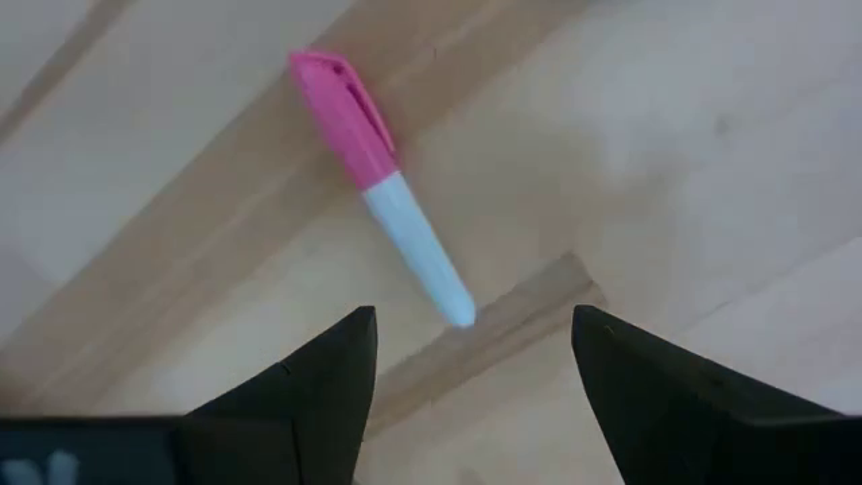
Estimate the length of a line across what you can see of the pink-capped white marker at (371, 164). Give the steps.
Actual size ~ 8.5 cm
Edge pixels: (314, 51), (454, 325)
Size in the image = sqrt((454 - 314)**2 + (325 - 51)**2) = 308 px
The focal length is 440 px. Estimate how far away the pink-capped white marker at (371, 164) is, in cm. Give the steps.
Depth = focal length * actual size / size in the image = 440 * 8.5 / 308 = 12.1 cm
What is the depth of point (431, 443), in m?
0.154
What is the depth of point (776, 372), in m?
0.136
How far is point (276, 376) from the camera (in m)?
0.070
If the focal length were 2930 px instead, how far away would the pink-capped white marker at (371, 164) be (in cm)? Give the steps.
Depth = focal length * actual size / size in the image = 2930 * 8.5 / 308 = 80.9 cm
